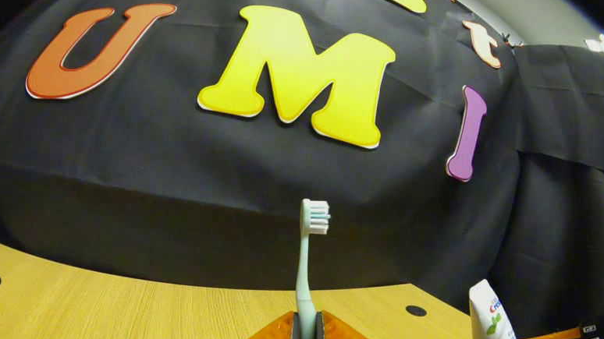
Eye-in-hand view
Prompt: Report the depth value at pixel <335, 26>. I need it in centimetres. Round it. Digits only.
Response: 45

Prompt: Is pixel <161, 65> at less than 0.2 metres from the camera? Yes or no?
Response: no

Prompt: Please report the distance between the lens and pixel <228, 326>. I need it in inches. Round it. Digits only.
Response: 12

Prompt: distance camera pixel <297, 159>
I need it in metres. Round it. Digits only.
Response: 0.45

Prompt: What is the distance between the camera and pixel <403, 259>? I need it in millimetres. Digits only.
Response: 596

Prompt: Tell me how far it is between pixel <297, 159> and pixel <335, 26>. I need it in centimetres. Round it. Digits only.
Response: 34

